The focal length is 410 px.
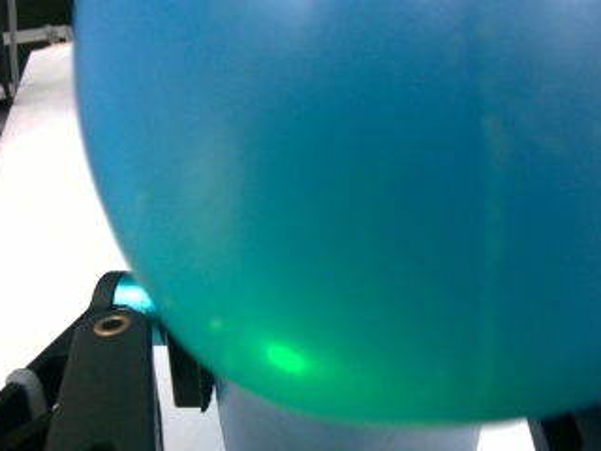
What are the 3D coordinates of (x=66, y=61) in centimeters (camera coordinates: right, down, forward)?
(-27.5, -19.3, 46.3)

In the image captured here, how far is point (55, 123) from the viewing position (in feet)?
1.139

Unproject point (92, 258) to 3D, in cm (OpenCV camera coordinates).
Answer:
(-11.7, 1.8, 22.4)

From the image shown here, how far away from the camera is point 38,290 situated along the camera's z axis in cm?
20.6

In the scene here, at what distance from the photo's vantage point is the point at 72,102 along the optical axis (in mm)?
380

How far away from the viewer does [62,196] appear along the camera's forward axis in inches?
10.55

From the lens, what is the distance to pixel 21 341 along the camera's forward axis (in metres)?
0.184

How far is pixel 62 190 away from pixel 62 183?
11mm

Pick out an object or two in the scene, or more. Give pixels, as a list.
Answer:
- blue bottle [391, 205]

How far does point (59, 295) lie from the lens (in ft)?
0.668

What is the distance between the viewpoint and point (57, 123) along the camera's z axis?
0.347 meters

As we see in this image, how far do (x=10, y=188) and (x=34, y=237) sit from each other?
67mm

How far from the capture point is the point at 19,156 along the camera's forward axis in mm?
306

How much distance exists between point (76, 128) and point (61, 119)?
0.029 metres

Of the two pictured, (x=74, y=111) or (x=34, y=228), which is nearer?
(x=34, y=228)

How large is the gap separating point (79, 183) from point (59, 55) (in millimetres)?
300
